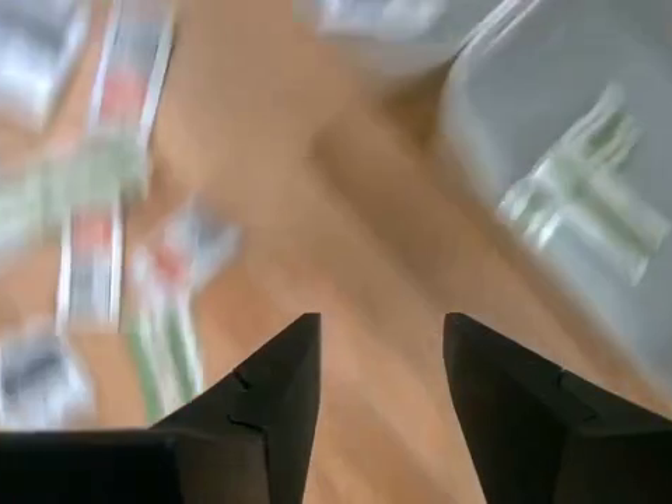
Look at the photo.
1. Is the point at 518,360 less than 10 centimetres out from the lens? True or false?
true
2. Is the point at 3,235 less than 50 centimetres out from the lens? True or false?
true
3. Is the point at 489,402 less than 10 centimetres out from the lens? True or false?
true
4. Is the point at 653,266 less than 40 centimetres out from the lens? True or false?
true
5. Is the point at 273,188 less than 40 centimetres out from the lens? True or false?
true
